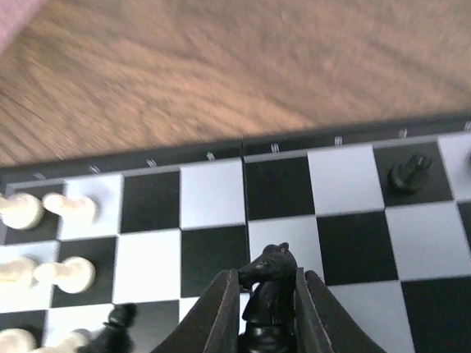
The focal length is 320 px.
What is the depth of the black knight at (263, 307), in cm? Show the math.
Physical size ≈ 1.3 cm
Endpoints: (245, 307), (293, 307)
Size in the image = 293 - 245 = 48 px
Distance from the camera = focal length × physical size / size in the image = 320 × 1.3 / 48 = 8.7 cm
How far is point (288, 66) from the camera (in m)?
0.198
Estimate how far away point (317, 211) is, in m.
0.150
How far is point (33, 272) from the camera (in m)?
0.152
